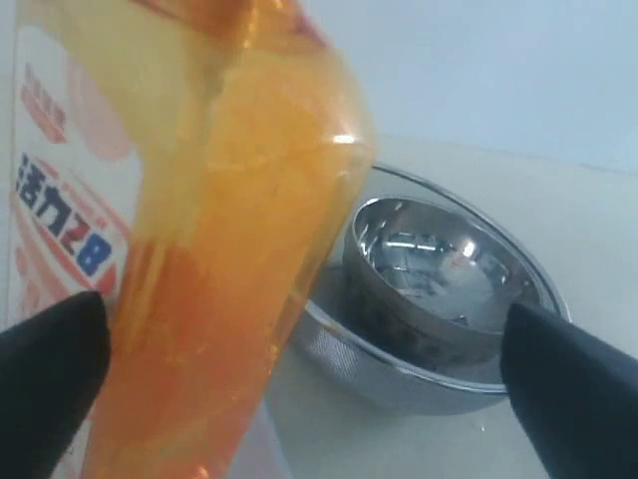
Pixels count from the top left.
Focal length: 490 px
Prompt: Distance of the spot at pixel (46, 416) from the lens? Roughly is fine.
Response: Approximately 95 mm.

Prompt: I'd like the distance from the camera to the spot at pixel (107, 158). Roughly is fine.
Response: It's roughly 111 mm from the lens.

Prompt: Find the depth of the bottle at (229, 259). Roughly is fine.
Response: Estimated at 125 mm.

Prompt: Say the depth of the spot at pixel (360, 46). Roughly is fine.
Response: Its depth is about 580 mm.

